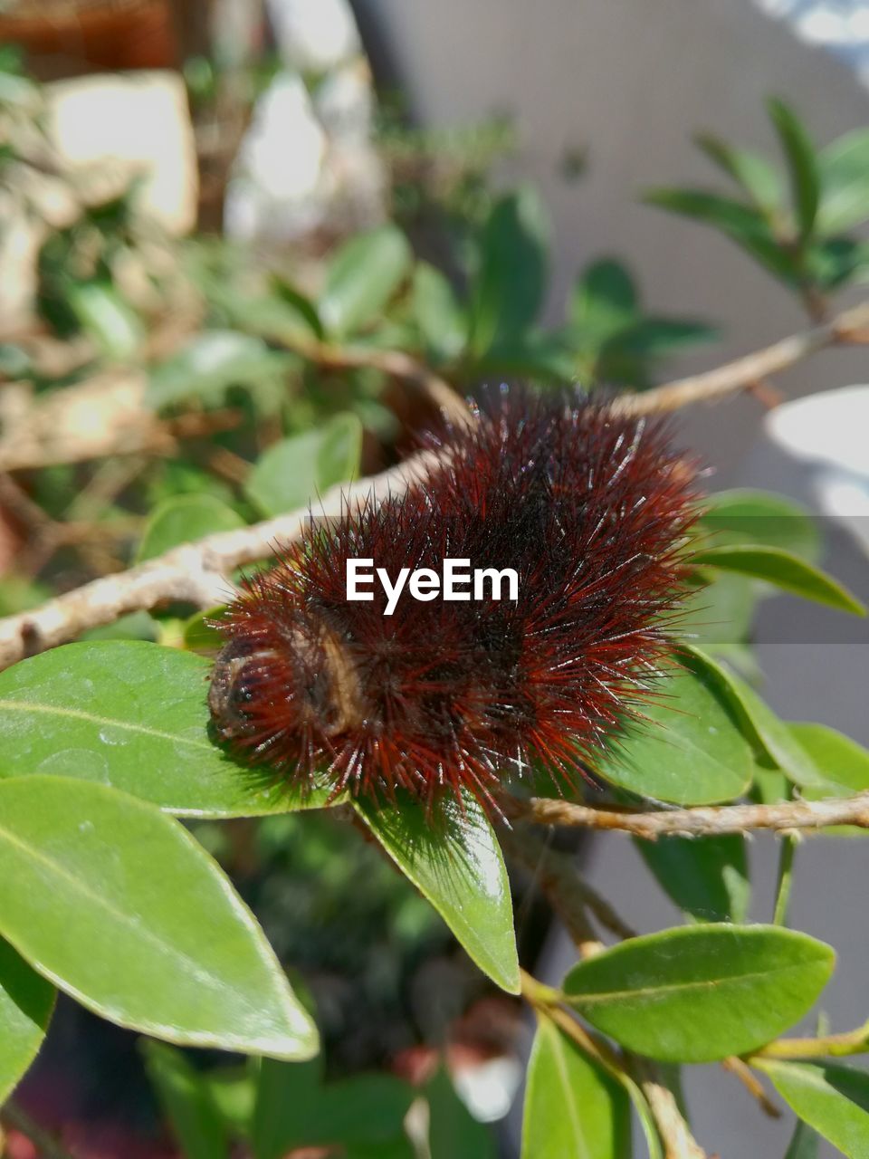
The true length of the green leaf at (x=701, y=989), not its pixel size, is 3 centimetres.
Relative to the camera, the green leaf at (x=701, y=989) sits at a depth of 13 centimetres.
